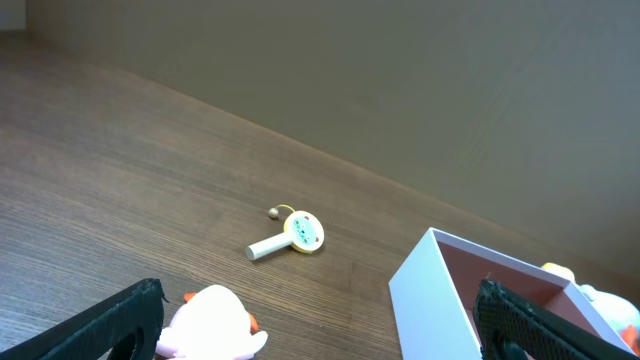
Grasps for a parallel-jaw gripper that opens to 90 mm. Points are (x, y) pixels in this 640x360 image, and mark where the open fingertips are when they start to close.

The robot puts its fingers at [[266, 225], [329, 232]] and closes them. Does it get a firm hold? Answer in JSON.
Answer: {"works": true}

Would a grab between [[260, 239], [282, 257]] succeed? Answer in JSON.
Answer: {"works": true}

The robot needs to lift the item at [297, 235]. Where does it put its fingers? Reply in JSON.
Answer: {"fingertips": [[276, 216], [330, 257]]}

